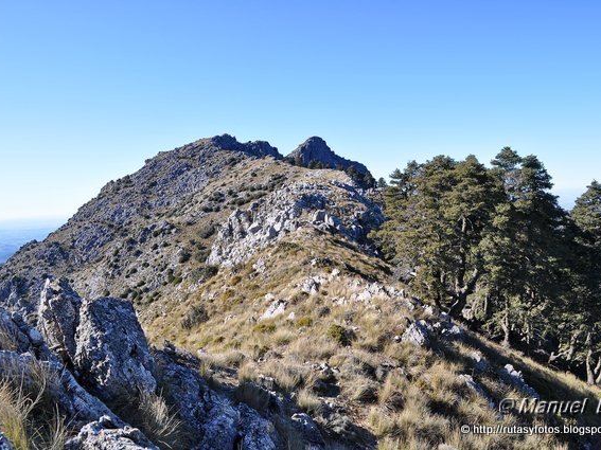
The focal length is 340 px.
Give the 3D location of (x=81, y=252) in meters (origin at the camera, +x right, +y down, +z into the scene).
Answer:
(-48.82, 6.16, 77.45)

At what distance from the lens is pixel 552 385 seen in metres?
14.2

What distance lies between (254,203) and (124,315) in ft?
160

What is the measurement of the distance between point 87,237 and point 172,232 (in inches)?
1177

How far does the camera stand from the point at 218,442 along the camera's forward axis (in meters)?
4.90

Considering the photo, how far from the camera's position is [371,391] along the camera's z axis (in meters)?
8.88

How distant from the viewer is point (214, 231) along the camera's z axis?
60.8 metres

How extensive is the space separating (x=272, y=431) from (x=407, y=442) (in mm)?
3241

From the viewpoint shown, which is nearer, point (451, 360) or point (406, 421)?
point (406, 421)

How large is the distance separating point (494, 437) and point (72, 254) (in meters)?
88.6

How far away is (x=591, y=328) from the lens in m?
23.4

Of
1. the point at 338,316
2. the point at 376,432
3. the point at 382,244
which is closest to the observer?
the point at 376,432

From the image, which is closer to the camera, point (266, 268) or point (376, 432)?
point (376, 432)

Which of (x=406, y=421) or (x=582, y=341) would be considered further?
(x=582, y=341)

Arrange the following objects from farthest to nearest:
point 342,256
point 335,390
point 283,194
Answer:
point 283,194 > point 342,256 > point 335,390

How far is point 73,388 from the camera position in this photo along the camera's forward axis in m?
4.17

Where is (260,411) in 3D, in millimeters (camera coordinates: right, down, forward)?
(-765, 3569, 6541)

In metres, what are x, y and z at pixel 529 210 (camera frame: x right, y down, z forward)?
(14.07, -0.91, 20.51)

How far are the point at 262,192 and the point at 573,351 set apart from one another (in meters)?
52.4

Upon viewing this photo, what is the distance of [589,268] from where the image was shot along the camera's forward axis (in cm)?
2361

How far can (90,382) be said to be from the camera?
4980 millimetres

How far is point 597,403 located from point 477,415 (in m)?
10.1

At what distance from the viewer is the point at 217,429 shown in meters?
5.07
